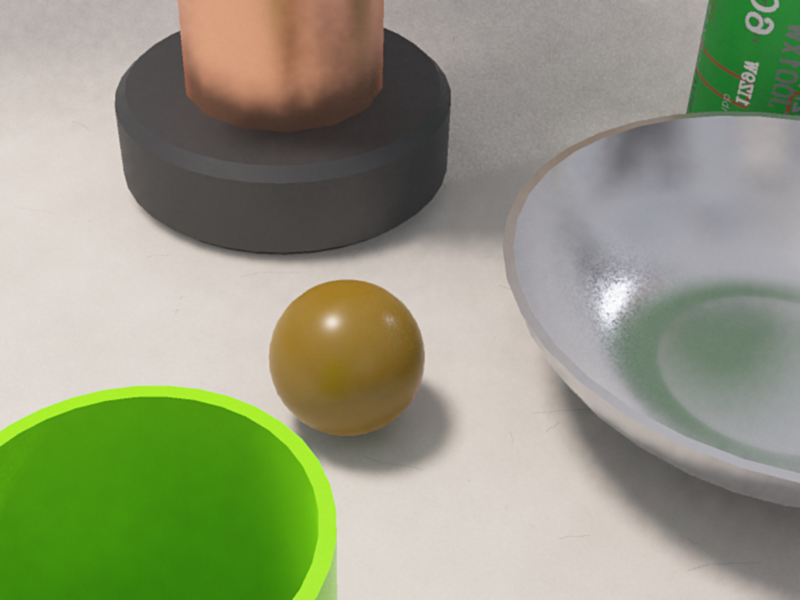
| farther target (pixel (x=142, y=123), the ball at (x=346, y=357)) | Pixel (x=142, y=123). |
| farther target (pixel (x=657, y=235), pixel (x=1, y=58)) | Pixel (x=1, y=58). |
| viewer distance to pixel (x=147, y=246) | 41.0 cm. |
